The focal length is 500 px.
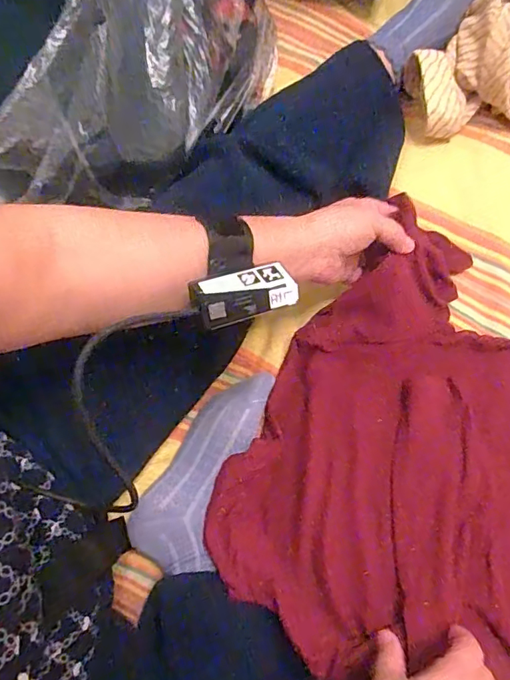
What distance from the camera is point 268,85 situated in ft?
1.871

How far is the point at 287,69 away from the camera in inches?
23.73

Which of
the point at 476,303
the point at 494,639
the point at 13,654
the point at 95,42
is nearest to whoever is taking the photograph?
the point at 13,654

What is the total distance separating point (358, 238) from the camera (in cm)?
40.2

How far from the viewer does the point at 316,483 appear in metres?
0.468

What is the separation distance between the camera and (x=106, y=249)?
308mm

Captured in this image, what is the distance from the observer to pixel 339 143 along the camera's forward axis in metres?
0.518

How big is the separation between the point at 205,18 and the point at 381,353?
0.364m

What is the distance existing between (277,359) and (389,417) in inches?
5.05

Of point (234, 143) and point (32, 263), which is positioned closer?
point (32, 263)

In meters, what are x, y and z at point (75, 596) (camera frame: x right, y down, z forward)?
(-0.122, 0.176, 0.353)

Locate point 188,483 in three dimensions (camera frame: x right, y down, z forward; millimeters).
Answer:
(-61, 135, 475)

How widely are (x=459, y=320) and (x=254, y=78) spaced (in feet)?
1.126

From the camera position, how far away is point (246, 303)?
1.090ft

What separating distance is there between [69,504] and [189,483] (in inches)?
4.65

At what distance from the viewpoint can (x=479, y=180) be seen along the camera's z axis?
21.16 inches

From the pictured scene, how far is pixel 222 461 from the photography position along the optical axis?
0.468 metres

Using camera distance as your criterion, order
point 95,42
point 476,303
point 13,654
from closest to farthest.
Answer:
point 13,654, point 95,42, point 476,303

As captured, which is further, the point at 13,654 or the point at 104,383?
the point at 104,383

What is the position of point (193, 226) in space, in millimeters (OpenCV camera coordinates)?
(-42, -79, 350)

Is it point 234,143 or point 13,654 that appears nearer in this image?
point 13,654

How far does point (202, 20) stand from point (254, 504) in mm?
462

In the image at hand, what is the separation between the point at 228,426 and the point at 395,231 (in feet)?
0.765
